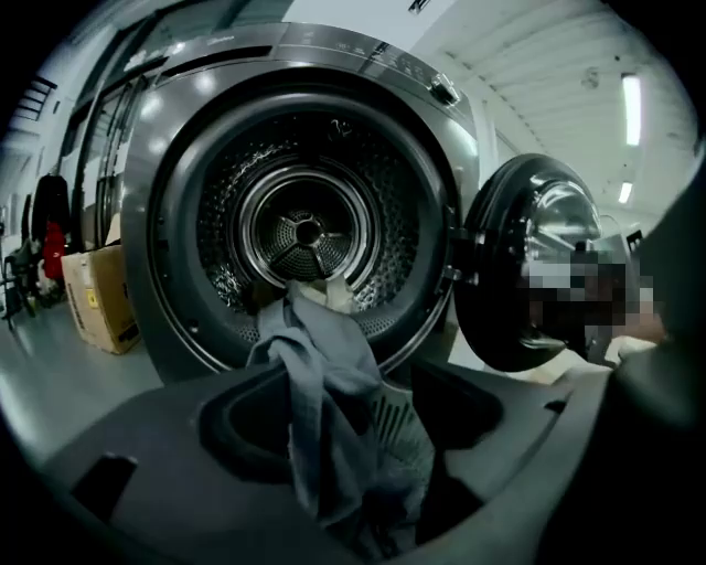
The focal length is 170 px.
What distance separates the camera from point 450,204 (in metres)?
0.245

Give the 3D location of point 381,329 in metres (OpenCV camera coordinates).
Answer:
(0.047, 0.083, 0.284)

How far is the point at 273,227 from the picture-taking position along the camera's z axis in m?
0.581

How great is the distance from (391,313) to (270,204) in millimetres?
578

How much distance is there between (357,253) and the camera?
0.698m

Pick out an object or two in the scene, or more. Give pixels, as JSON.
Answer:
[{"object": "grey garment", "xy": [320, 375]}]

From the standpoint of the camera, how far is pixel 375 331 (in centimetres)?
28.2

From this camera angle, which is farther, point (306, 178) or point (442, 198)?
point (306, 178)

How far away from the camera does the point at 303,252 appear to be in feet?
2.106

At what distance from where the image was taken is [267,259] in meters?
0.604

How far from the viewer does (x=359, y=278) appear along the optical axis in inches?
27.99

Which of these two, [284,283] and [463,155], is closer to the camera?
[463,155]

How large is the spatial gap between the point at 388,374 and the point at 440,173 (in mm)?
357

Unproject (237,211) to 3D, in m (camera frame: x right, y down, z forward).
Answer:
(-0.406, -0.247, 0.487)

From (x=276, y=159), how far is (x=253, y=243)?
31.7cm

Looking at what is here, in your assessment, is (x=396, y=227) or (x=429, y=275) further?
(x=396, y=227)

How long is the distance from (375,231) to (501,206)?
503 millimetres

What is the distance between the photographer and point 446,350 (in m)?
0.348
